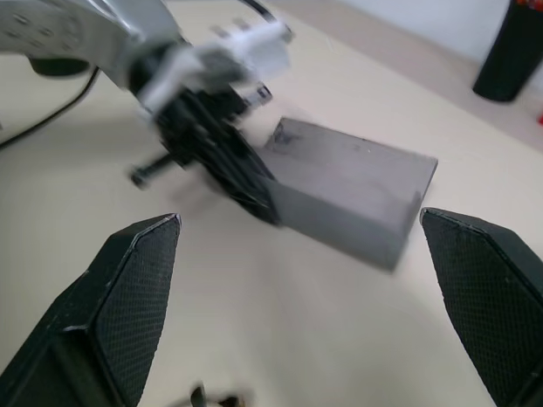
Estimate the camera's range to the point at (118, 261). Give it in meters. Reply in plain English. The depth of the point at (118, 261) is 0.066 m.
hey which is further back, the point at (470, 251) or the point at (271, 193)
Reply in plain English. Of the point at (470, 251) and the point at (271, 193), the one sitting further away is the point at (271, 193).
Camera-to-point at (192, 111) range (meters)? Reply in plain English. The estimated depth of the point at (192, 111) from the camera is 0.216 m.
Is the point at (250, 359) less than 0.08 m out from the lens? No
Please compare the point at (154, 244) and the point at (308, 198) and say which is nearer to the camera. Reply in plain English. Comparing the point at (154, 244) and the point at (308, 198), the smaller distance from the camera belongs to the point at (154, 244).
